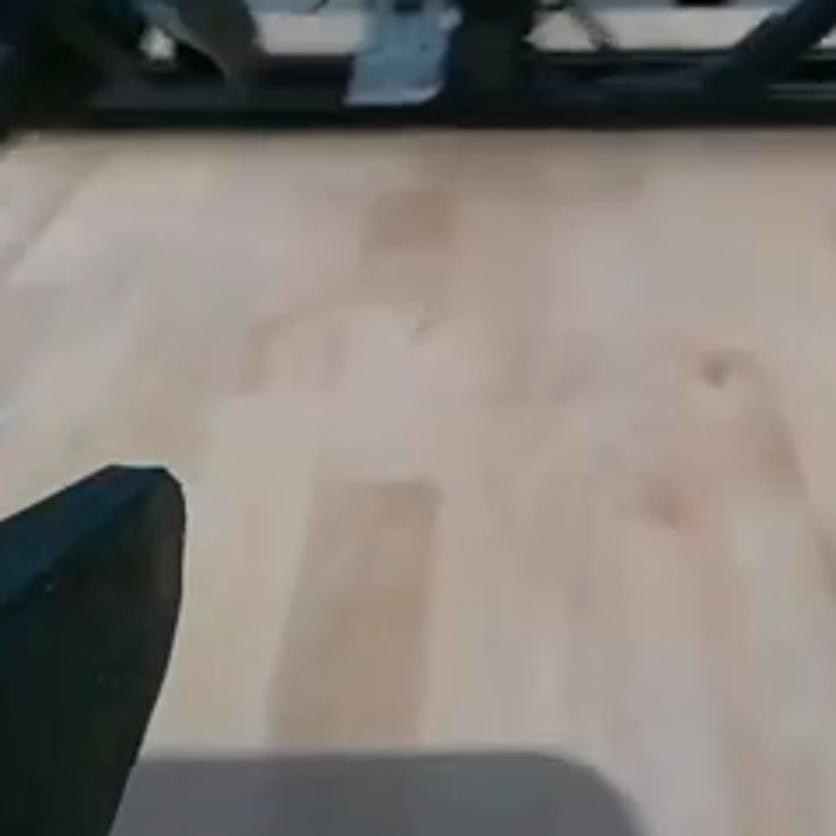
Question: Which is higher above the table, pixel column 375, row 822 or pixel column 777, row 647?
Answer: Pixel column 375, row 822.

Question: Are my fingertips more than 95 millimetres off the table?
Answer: Yes.

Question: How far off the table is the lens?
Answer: 317 millimetres.

